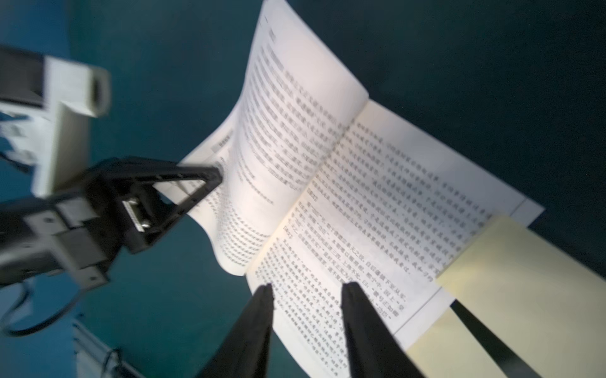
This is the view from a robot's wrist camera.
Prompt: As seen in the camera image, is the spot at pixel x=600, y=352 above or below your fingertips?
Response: below

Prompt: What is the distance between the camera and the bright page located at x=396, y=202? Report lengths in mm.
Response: 152 millimetres

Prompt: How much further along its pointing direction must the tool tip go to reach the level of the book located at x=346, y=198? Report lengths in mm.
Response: 82 millimetres

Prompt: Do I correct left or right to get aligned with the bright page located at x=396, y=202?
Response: right

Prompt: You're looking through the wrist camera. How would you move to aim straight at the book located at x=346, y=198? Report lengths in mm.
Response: right: 34 millimetres; up: 3 millimetres

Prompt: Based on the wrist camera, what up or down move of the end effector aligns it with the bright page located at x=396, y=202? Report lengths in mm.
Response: up: 8 millimetres

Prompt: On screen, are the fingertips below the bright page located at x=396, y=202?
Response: yes

